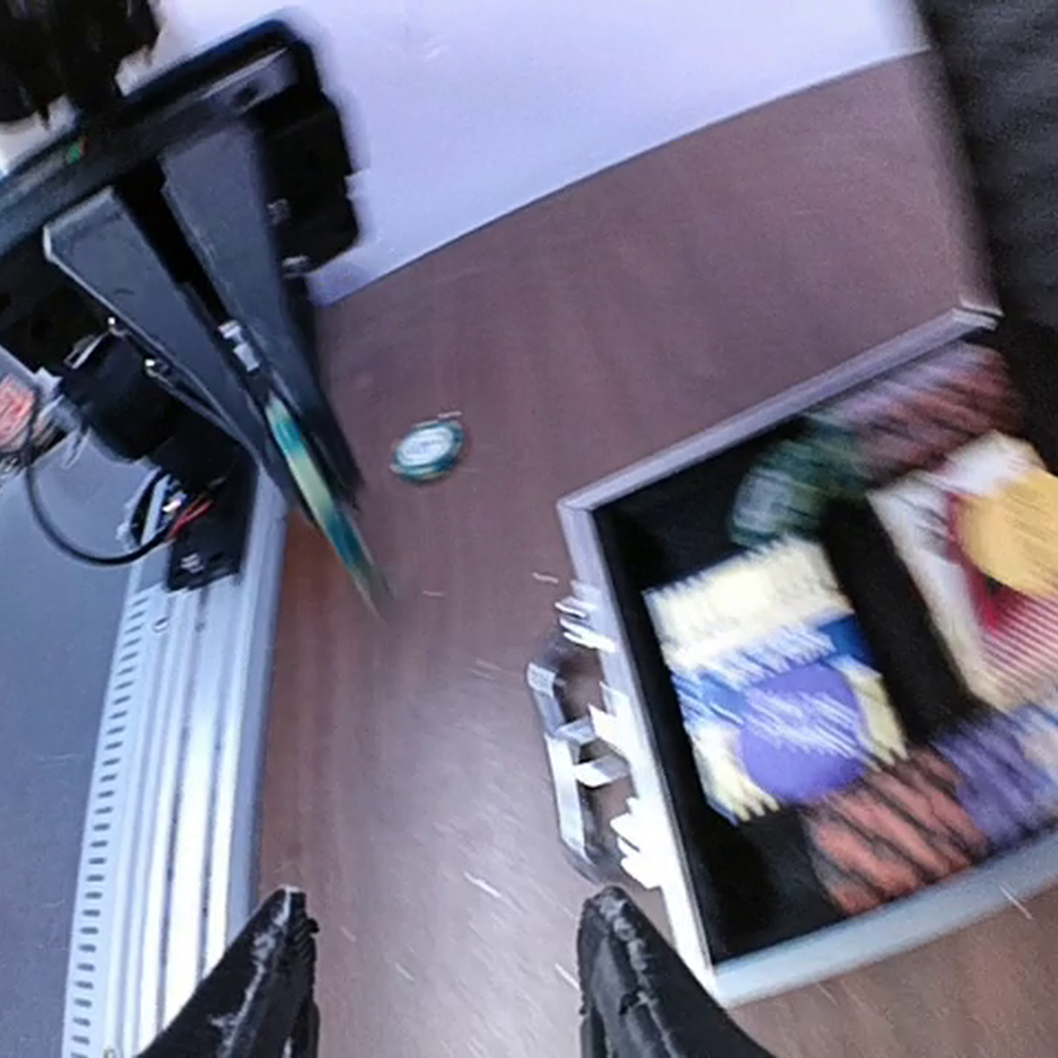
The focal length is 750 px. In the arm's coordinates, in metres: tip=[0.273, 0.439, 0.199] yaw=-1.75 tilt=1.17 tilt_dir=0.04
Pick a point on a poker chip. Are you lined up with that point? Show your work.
Poker chip: at (430, 450)
Where the gripper would land if lowered vertically: (691, 983)
Error right in the image ≈ -0.093 m
Error up in the image ≈ 0.290 m
Image right, in the arm's axes = (cos(yaw), sin(yaw)) = (cos(-1.75), sin(-1.75)) = (-0.178, -0.984)
Image up, in the arm's axes = (-sin(yaw), cos(yaw)) = (0.984, -0.178)
Move = error right × image right + error up × image up = -0.093 × (-0.178, -0.984) + 0.290 × (0.984, -0.178) = (0.302, 0.040) m
Target = tip + move = (0.273, 0.439) + (0.302, 0.040) = (0.575, 0.479) m
Distance to move = √(0.302² + 0.040²) = 0.305 m
Lined up (within 0.02 m)? 0.305 ≥ 0.02, so no
